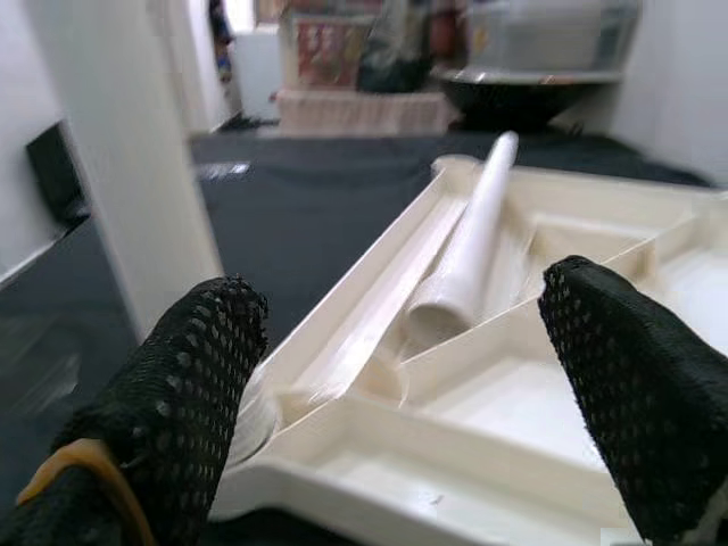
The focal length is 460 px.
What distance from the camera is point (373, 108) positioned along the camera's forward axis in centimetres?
125.6

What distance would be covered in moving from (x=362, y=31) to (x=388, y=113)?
0.711 feet

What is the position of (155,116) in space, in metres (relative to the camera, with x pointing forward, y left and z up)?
(0.125, 0.058, 0.042)

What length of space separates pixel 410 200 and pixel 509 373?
29.9 cm

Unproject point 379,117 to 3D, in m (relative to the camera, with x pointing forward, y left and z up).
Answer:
(1.265, -0.038, 0.415)

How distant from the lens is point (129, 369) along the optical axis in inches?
2.62

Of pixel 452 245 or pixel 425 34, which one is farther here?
pixel 425 34

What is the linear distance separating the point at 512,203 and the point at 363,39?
3.087ft

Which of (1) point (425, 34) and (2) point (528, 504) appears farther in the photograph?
(1) point (425, 34)

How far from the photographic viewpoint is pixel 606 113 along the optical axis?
0.85 meters

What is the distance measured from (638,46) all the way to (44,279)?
93.1cm

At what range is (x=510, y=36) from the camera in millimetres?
878

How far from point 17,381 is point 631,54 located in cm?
95.3

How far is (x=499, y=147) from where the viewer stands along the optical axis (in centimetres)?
53.0

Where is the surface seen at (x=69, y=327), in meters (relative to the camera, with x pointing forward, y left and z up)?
(0.341, 0.221, -0.044)

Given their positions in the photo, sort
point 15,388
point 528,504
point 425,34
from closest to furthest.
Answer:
point 528,504 < point 15,388 < point 425,34

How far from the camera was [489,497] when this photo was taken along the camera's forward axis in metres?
0.19

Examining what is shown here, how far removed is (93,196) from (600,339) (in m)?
0.13

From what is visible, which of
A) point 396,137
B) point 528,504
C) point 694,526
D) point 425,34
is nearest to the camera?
point 694,526

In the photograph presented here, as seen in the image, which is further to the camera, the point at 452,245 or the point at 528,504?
the point at 452,245

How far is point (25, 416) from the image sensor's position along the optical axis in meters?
0.27

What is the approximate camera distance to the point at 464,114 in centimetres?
100.1

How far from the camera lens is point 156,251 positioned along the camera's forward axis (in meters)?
0.14
